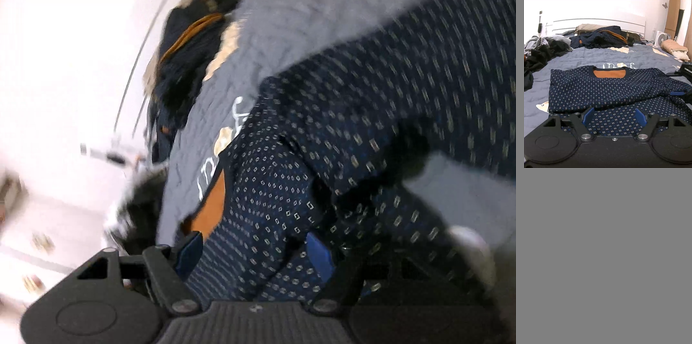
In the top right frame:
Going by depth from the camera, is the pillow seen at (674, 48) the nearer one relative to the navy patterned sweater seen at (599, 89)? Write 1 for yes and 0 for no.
0
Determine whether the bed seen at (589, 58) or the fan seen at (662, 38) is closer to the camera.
bed
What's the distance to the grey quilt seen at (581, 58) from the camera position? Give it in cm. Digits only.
54.9
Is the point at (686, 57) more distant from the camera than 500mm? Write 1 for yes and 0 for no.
1
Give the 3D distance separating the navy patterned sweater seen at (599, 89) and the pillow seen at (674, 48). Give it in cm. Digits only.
157.4
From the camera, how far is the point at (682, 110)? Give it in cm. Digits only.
25.7
